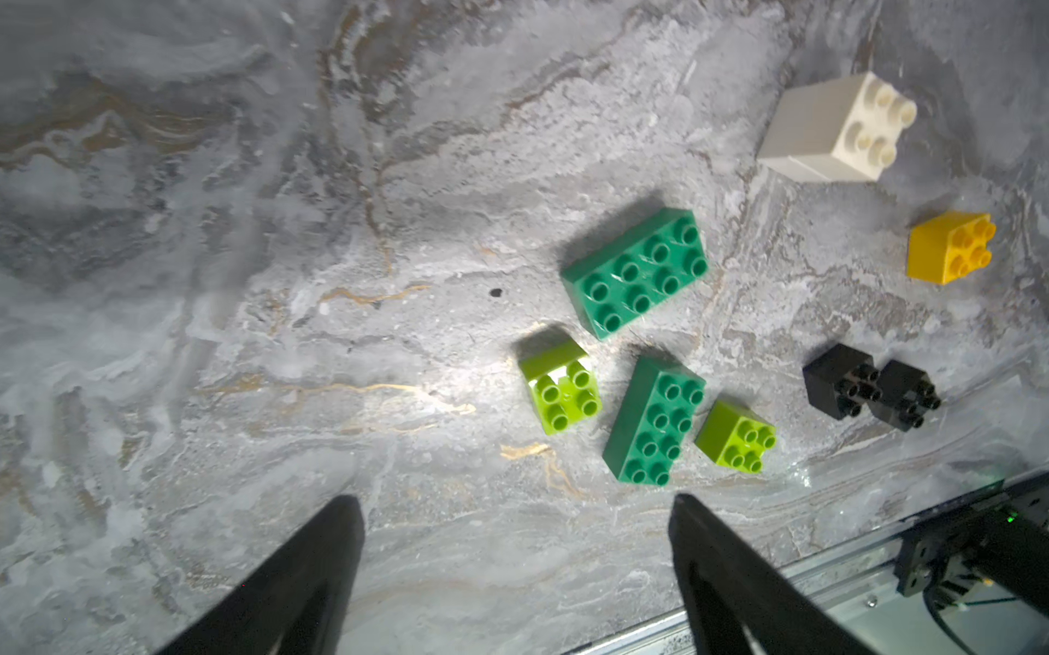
1. Scanning the photo from its left edge to its right, does the centre come before or after the lime brick at 737,438?
before
2. If the hand sits mid-frame, which side of it, left or right, has less room to spare because of the lime brick at 737,438?
right
